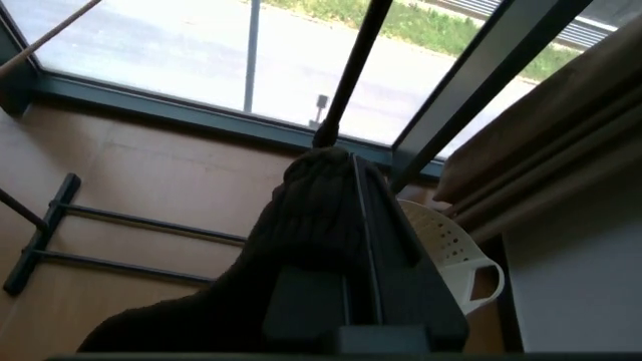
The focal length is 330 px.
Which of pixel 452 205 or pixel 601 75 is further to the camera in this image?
pixel 452 205

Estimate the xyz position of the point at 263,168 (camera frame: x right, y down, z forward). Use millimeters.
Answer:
(-232, -57, 1354)

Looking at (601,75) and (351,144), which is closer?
(601,75)

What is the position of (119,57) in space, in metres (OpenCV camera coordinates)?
(-0.752, -0.473, 1.210)

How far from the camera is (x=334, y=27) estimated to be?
1031 mm

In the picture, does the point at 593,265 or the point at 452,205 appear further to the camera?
the point at 452,205

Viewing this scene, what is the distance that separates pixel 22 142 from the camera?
1165 millimetres

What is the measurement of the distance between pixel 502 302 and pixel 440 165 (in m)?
0.64

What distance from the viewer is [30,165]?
1133 mm

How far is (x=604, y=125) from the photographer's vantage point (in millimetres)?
829

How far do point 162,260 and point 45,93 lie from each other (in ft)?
2.66

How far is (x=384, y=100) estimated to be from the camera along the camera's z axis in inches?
50.45

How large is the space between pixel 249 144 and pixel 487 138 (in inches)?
36.57

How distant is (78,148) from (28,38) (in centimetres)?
41.6

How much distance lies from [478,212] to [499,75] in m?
0.59

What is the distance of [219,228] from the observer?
46.84 inches

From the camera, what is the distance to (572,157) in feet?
2.98

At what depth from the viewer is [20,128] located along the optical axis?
118.7 cm

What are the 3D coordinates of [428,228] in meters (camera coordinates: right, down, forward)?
(0.388, 0.161, 1.145)

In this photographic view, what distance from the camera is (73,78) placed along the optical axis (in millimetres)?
1280

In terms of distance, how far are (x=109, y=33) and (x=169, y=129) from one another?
15.27 inches
